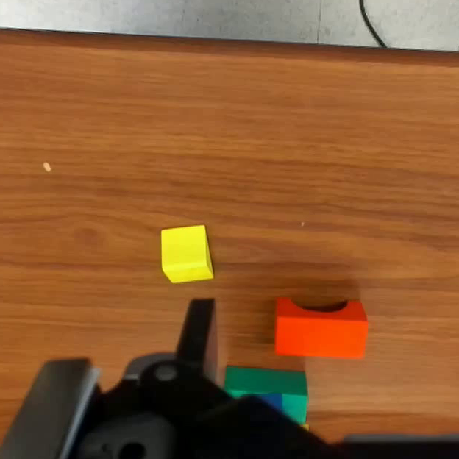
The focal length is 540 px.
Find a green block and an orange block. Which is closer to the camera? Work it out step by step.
Green block: at (246, 379), depth ≈ 38.1 cm
Orange block: at (321, 332), depth ≈ 34.5 cm
Depths: 34.5 < 38.1
Answer: orange block
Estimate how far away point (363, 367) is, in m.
0.396
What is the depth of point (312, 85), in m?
0.322
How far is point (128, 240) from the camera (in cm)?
35.9
